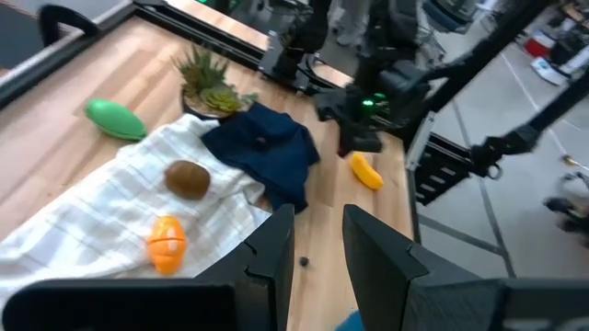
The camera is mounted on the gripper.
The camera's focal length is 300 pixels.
**Question:** Splitting the image down the middle, would the right piece hold more or less of the white cloth @ (80, 240) than the left piece?
**Answer:** less

**Question:** If the gripper swept sideways toward the brown ball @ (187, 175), which of its sides, right or left, would the gripper reach last, as seen from the camera?
**Answer:** left

